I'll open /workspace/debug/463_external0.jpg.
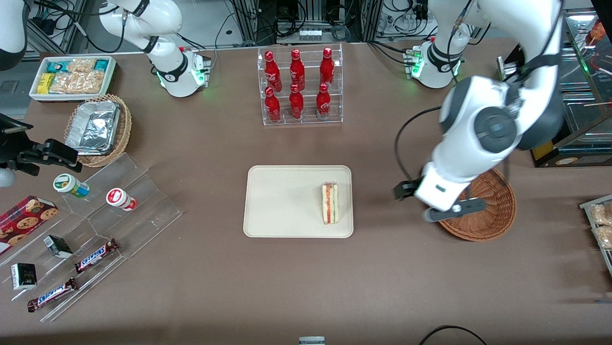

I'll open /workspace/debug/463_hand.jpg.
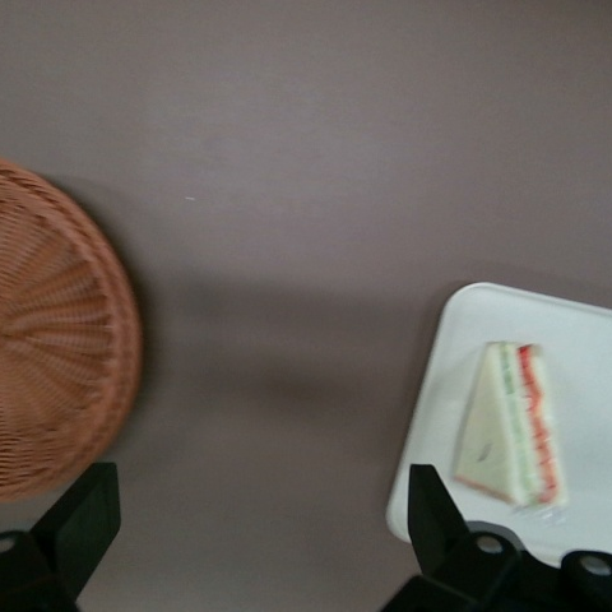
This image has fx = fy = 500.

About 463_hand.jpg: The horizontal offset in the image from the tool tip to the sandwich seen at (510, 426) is 0.182 m to the right.
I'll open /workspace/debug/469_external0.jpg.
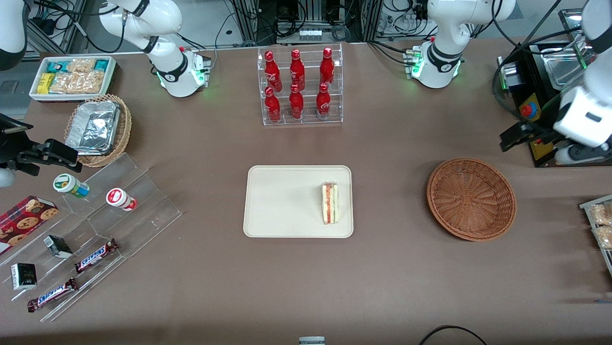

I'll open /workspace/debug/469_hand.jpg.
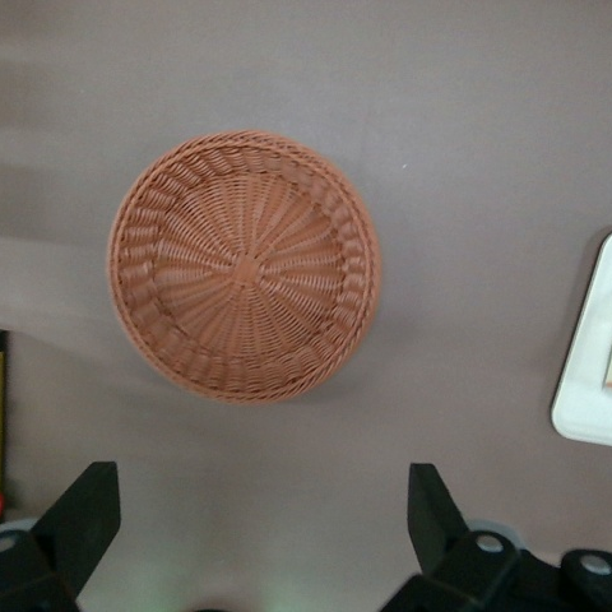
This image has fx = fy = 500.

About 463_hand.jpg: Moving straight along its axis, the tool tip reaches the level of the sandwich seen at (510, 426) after 0.227 m.
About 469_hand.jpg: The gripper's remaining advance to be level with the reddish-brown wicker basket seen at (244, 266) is 0.419 m.
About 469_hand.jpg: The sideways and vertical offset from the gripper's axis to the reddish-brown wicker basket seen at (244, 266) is 0.055 m to the left and 0.036 m up.
